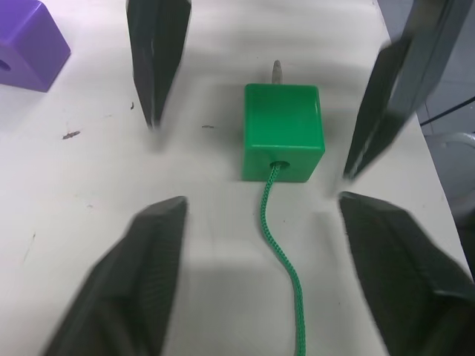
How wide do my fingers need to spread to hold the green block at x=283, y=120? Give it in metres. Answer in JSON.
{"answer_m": 0.028}
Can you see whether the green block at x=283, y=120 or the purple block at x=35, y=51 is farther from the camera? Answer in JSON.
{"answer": "purple block"}
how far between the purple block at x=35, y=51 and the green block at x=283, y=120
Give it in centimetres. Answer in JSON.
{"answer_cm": 11.7}
